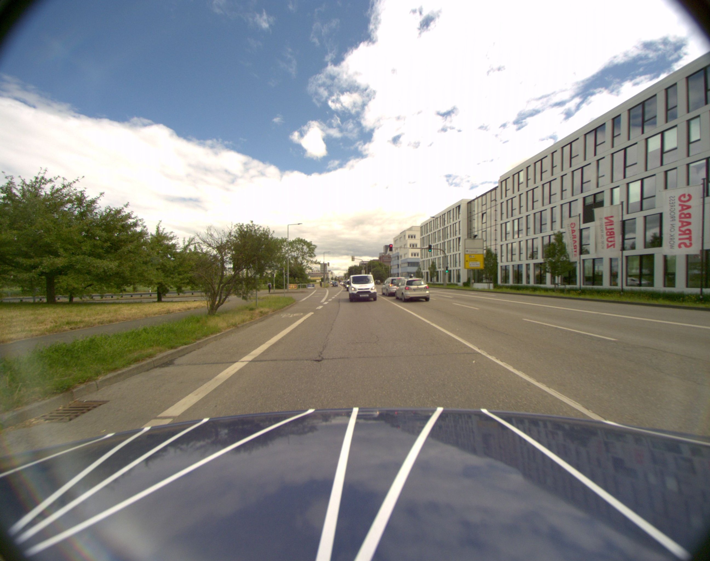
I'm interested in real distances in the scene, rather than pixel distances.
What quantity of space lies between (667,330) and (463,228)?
50768 mm

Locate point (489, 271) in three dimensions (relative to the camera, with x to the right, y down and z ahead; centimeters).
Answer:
(1931, -173, 3625)

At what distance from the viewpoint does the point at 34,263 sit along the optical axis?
33.9 ft

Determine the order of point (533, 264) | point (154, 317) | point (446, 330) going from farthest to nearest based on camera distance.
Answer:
point (533, 264) → point (154, 317) → point (446, 330)

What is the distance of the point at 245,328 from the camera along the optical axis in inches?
340

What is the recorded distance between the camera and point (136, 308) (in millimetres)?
13037

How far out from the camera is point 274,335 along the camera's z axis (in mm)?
7856

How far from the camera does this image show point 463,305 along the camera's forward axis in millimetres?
14107

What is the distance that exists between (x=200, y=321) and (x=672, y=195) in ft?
85.9

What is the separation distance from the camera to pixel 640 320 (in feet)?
27.0

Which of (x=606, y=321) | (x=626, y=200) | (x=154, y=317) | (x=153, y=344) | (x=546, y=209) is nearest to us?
(x=153, y=344)

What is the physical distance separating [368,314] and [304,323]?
127 inches

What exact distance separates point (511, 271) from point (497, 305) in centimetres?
3096

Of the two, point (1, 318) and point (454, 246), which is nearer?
point (1, 318)

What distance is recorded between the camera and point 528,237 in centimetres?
3606

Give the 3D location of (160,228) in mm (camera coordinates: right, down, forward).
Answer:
(-16911, -4759, 21478)

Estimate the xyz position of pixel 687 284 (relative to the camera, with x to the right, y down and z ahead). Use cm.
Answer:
(2693, 6, 2029)

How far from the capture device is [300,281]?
57.2m

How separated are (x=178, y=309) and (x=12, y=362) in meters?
8.51

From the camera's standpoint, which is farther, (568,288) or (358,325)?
(568,288)

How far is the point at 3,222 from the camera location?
9.88m

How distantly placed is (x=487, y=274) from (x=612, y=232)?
1794 cm

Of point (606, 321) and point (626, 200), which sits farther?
point (626, 200)
